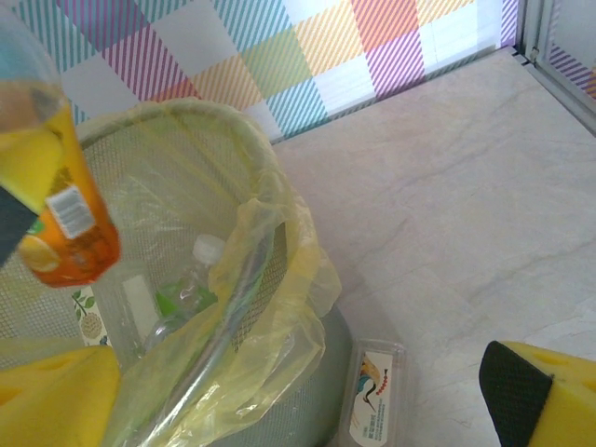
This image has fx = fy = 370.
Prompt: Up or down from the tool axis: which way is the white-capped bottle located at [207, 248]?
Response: For pointing at the white-capped bottle located at [207, 248], the required vertical shift in gripper coordinates is down.

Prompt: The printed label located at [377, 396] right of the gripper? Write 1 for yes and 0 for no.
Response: 1

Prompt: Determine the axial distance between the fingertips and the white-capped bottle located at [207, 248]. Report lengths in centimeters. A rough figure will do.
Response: Something like 25 centimeters.

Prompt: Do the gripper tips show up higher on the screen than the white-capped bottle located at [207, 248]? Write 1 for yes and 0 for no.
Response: 0.

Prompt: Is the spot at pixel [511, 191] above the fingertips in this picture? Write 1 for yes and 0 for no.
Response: 1.

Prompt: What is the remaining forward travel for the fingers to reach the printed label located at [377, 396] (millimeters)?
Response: 150 millimeters forward.

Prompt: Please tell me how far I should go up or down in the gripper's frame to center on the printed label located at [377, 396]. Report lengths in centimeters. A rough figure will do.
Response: In gripper coordinates, the vertical correction needed to align with the printed label located at [377, 396] is 20 centimeters down.

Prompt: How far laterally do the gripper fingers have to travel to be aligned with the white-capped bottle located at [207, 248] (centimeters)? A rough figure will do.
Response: 9 centimeters to the left to line up with the white-capped bottle located at [207, 248].

